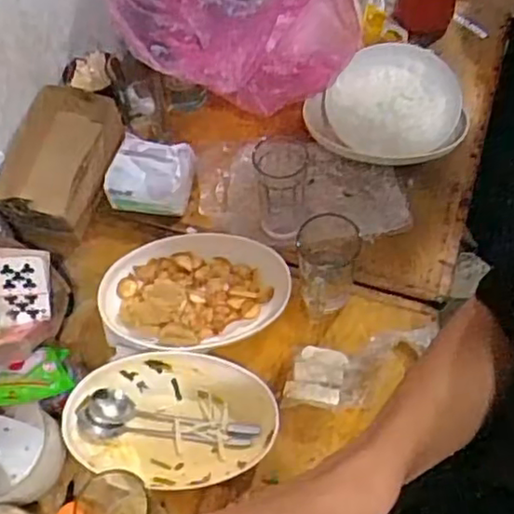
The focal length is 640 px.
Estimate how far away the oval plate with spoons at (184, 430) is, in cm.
74.9
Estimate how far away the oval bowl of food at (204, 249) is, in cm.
81.3
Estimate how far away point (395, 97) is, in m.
0.903
